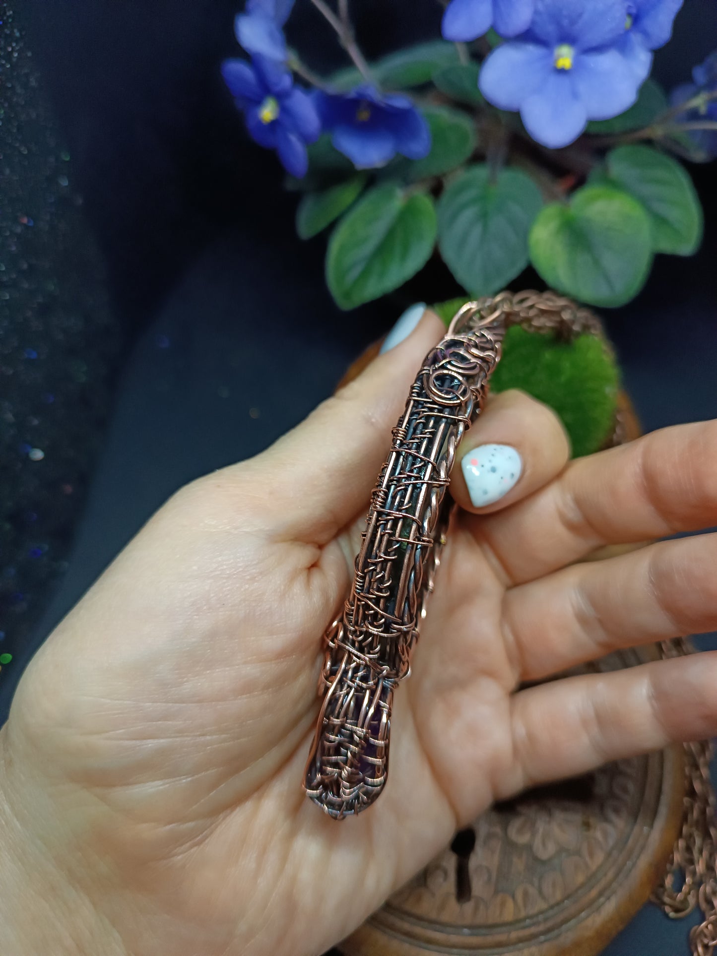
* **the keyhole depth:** 0.253 m
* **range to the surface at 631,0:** 0.247 m
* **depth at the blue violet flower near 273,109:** 0.269 m
